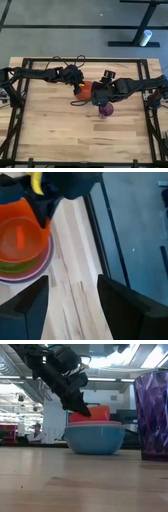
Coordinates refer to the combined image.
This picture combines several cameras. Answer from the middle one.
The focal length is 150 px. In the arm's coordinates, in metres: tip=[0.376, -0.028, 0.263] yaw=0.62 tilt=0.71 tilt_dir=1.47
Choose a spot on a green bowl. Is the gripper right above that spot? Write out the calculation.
Green bowl: pixel (13, 265)
Where the gripper would land: (13, 279)
Offset right in the picture ≈ -0.001 m
Offset up in the picture ≈ 0.026 m
Picture right, in the arm's axes = (cos(yaw), sin(yaw)) = (cos(0.62), sin(0.62)) = (0.814, 0.581)
Picture up, in the arm's axes = (-sin(yaw), cos(yaw)) = (-0.581, 0.814)
Move = offset right * picture right + offset up * picture up = -0.001 * (0.814, 0.581) + 0.026 * (-0.581, 0.814) = (-0.016, 0.021) m
Goal = tip + move = (0.376, -0.028) + (-0.016, 0.021) = (0.360, -0.007) m
Length of the move = sqrt((-0.016)^2 + 0.021^2) = 0.026 m
Lined up (within 0.02 m)? 0.026 >= 0.02, so no
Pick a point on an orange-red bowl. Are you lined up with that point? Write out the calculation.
Orange-red bowl: pixel (11, 237)
Where the gripper would land: (13, 279)
Offset right in the picture ≈ -0.007 m
Offset up in the picture ≈ 0.083 m
Picture right, in the arm's axes = (cos(yaw), sin(yaw)) = (cos(0.62), sin(0.62)) = (0.814, 0.581)
Picture up, in the arm's axes = (-sin(yaw), cos(yaw)) = (-0.581, 0.814)
Move = offset right * picture right + offset up * picture up = -0.007 * (0.814, 0.581) + 0.083 * (-0.581, 0.814) = (-0.054, 0.063) m
Goal = tip + move = (0.376, -0.028) + (-0.054, 0.063) = (0.322, 0.035) m
Length of the move = sqrt((-0.054)^2 + 0.063^2) = 0.083 m
Lined up (within 0.02 m)? 0.083 >= 0.02, so no
